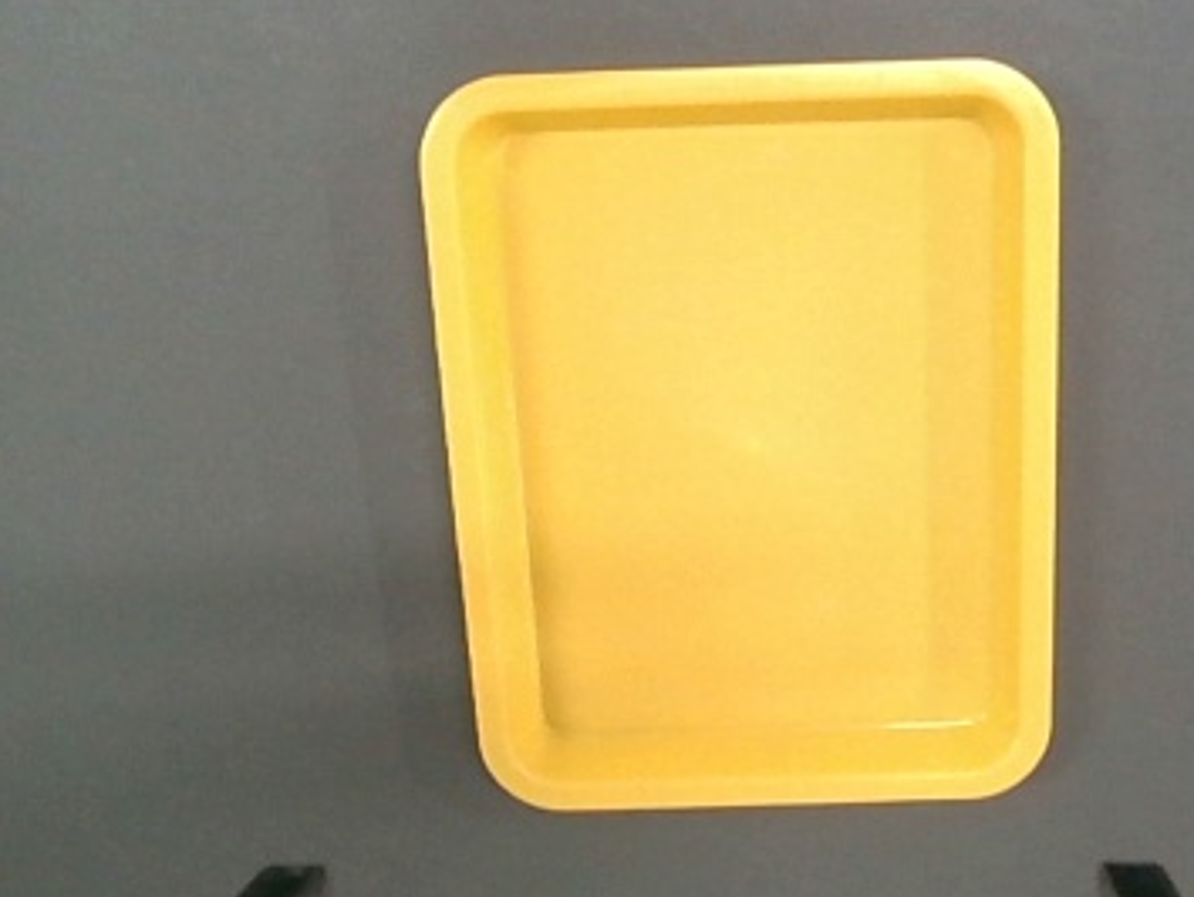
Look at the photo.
> Does a 70 centimetres opening suffice to grasp the yellow tray at (750, 433) across its width?
Yes.
